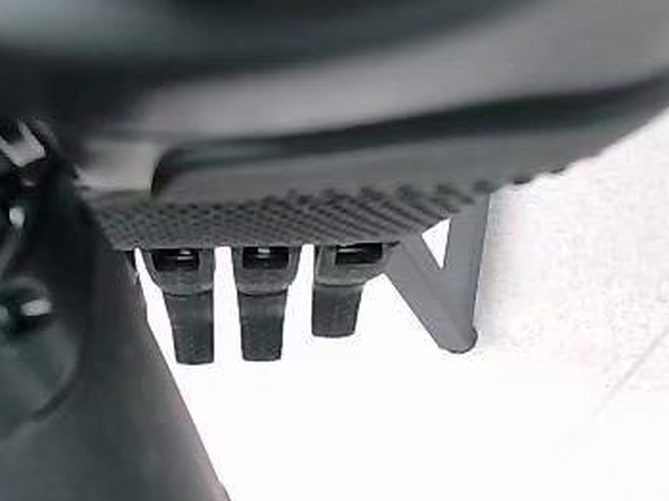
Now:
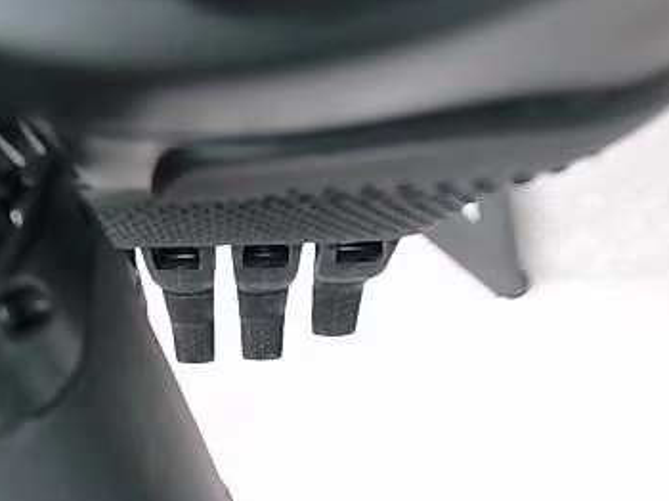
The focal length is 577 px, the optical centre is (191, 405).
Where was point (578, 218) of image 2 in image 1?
[541, 289]
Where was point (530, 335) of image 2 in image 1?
[462, 395]
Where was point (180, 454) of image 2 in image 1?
on the gripper
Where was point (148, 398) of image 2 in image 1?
on the gripper
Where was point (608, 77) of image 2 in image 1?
on the gripper
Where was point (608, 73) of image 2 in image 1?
on the gripper
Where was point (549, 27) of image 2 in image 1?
on the gripper
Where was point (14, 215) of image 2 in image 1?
on the gripper
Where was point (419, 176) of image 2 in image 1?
on the gripper
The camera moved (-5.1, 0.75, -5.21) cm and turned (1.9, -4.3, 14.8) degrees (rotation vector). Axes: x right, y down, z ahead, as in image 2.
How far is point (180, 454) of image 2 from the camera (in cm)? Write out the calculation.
Same point in image 1: it moves with the camera, so can't triangulate
Depth by eye ≈ 7.0 cm
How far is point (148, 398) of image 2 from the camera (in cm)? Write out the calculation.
Same point in image 1: it moves with the camera, so can't triangulate
Depth by eye ≈ 6.6 cm
